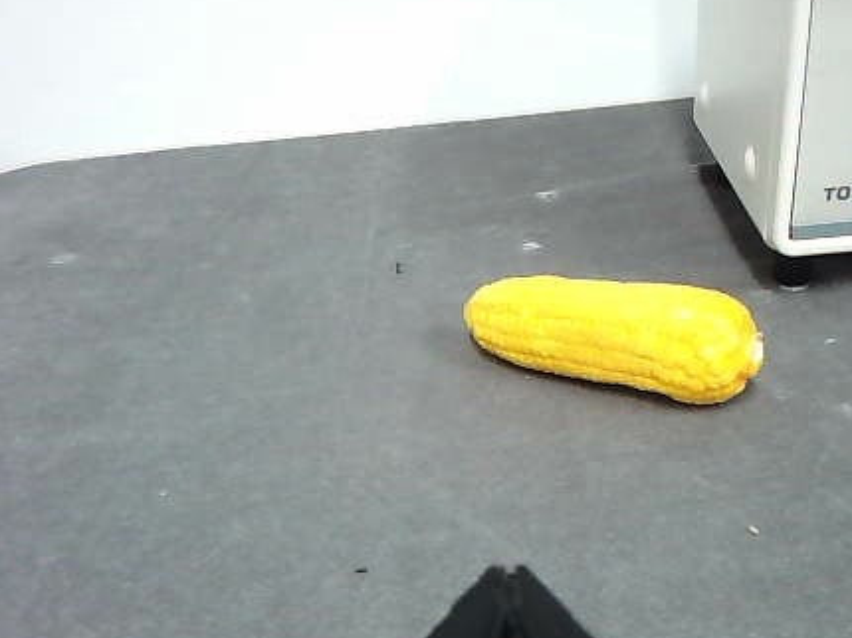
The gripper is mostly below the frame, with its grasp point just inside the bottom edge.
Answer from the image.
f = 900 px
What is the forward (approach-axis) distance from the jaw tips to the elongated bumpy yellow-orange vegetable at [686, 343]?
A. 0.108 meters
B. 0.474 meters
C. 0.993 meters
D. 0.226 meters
D.
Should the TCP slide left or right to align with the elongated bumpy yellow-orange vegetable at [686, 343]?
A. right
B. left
A.
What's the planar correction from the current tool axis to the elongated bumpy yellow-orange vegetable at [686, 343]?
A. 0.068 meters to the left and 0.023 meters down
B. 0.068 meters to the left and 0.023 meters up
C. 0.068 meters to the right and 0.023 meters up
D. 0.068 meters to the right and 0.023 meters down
D.
